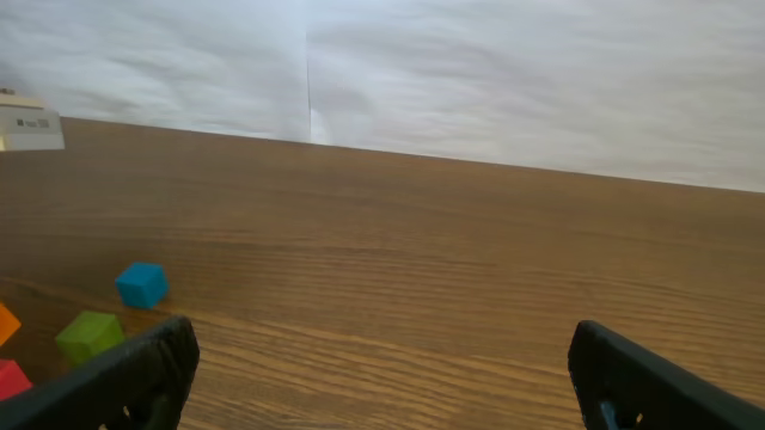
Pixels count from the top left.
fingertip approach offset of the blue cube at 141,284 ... 17.9 cm
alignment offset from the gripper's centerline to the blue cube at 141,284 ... Left: 20.0 cm, down: 12.6 cm
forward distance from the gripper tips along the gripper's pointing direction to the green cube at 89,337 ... 12.1 cm
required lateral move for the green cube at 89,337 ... Left
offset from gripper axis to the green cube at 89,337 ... Left: 20.5 cm, down: 12.6 cm
